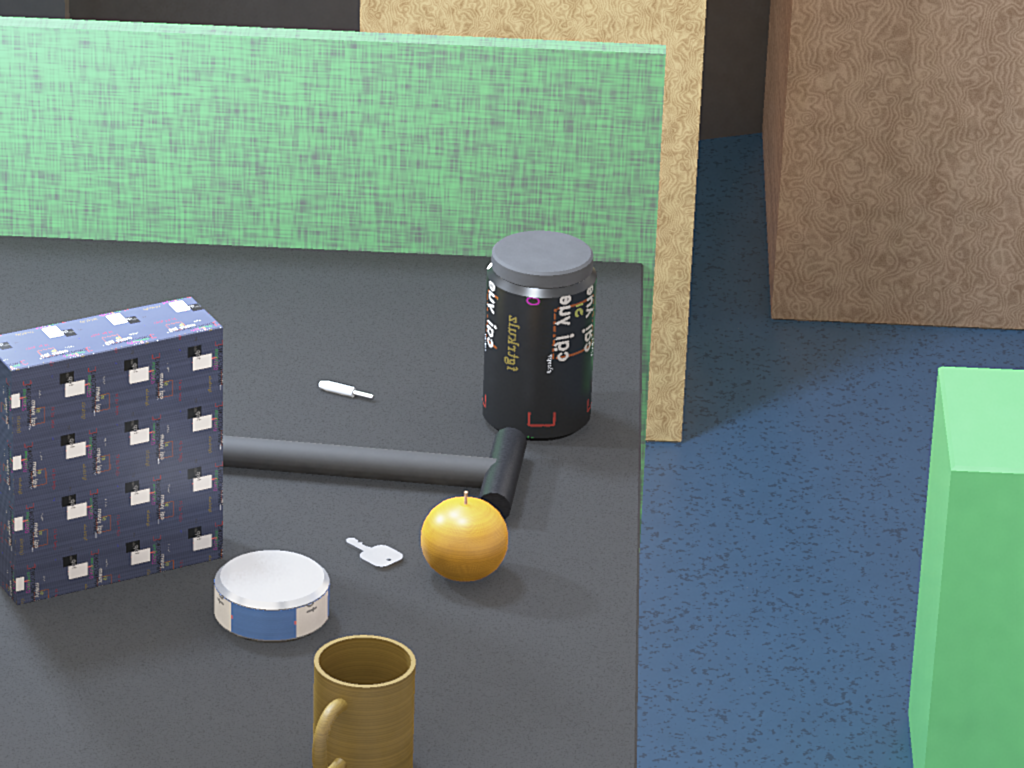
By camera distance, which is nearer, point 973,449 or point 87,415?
point 87,415

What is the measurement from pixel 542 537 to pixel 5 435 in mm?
437

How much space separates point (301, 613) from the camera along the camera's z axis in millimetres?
3124

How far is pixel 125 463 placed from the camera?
316.1cm

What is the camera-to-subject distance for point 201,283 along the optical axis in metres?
3.667

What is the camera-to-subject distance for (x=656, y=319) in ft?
17.264

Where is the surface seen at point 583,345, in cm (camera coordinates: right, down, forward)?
(5.7, -3.1, 340.1)

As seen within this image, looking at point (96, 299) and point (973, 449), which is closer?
point (96, 299)

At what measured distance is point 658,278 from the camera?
5.236 metres

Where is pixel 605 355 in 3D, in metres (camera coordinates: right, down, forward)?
(0.078, -0.024, 3.569)

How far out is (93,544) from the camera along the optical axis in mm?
3178

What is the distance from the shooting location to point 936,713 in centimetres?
450.3

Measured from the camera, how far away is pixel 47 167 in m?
3.709

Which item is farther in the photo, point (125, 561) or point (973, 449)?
point (973, 449)

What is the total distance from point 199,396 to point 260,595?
16.0cm

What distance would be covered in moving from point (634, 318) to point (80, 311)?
471 millimetres

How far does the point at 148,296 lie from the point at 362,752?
803mm
